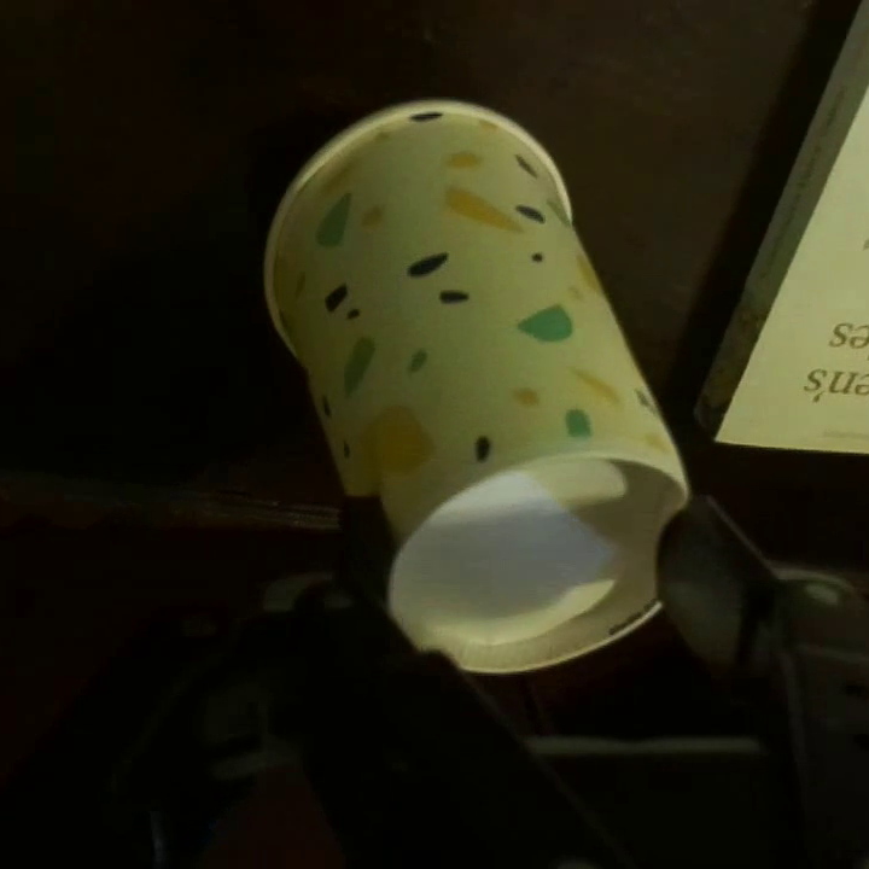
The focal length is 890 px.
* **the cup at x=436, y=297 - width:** 6.2 cm.
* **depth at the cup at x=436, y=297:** 17.3 cm.
